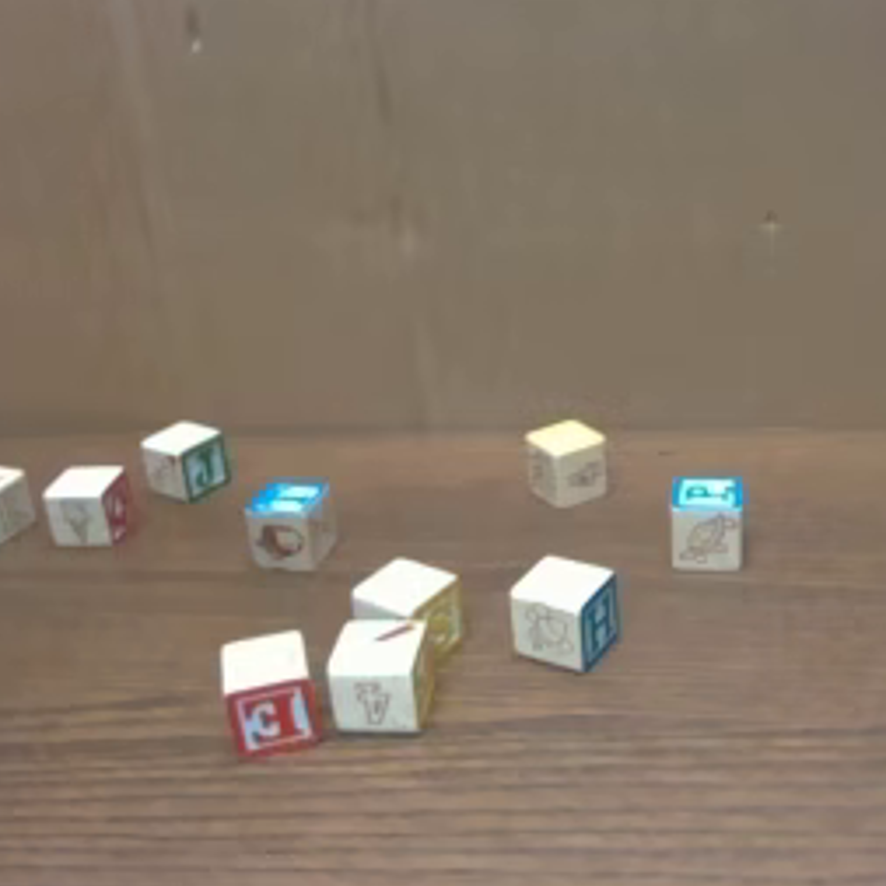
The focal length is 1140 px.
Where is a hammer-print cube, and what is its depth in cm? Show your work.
Location: (264, 660)
Edges: (256, 637), (279, 751)
Size in the image = √((279 - 256)² + (751 - 637)²) = 116 px
Actual size ≈ 4.1 cm
Depth = focal length · actual size / size in the image = 1140 · 4.1 / 116 = 40.3 cm
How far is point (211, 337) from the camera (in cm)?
64.9
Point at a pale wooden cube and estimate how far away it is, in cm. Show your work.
Location: (383, 667)
Edges: (379, 621), (379, 730)
Size in the image = 730 - 621 = 109 px
Actual size ≈ 3.9 cm
Depth = focal length · actual size / size in the image = 1140 · 3.9 / 109 = 40.8 cm
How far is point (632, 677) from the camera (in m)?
0.429
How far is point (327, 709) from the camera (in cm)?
42.2
